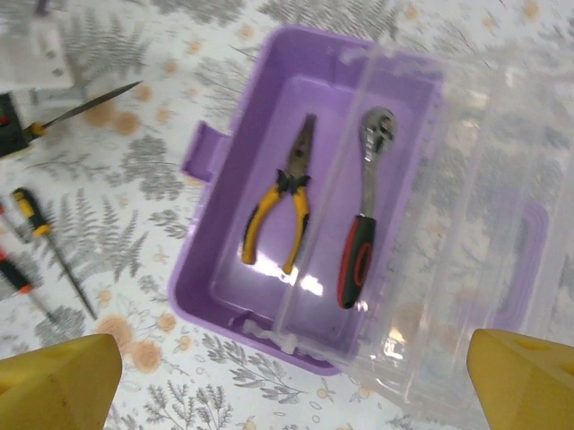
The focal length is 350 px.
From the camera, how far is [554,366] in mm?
68

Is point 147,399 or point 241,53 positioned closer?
point 147,399

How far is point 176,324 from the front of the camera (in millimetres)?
346

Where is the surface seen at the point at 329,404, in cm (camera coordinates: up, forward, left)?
(-17.2, 31.5, -3.6)

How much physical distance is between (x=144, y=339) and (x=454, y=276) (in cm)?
30.5

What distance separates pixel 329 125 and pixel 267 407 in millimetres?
278

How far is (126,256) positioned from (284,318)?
8.11 inches

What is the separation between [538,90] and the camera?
341 millimetres

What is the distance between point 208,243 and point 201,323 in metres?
0.074

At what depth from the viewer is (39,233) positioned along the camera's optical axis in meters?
0.371

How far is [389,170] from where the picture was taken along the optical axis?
33.9 cm

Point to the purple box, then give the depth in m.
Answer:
[193, 269], 0.301 m

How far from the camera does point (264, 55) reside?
305 millimetres

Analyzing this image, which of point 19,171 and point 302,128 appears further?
point 19,171

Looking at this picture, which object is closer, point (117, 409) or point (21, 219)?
point (117, 409)

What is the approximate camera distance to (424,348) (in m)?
0.313

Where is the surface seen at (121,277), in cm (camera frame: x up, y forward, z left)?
(-6.5, 36.1, 17.4)

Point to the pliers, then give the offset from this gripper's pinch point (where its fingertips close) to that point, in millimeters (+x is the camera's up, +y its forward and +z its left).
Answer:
(298, 163), offset (86, 252, -7)

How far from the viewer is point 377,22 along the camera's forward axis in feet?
1.229
